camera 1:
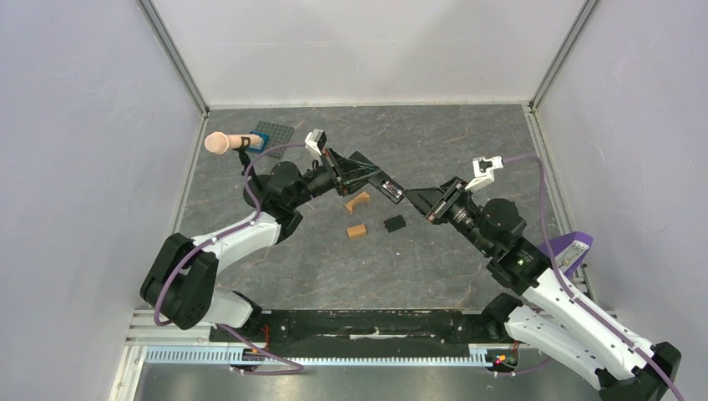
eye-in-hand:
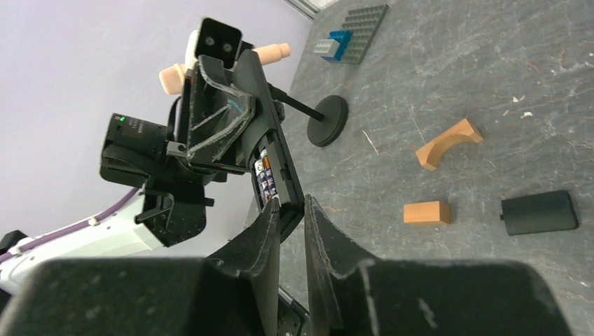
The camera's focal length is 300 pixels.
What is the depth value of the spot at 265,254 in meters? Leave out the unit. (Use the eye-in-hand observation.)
0.080
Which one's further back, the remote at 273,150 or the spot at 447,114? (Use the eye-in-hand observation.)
spot at 447,114
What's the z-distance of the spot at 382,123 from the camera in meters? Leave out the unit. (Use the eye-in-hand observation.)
0.516
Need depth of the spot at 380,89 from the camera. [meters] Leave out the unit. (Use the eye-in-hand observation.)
0.550
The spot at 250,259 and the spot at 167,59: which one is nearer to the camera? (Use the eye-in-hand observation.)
spot at 250,259
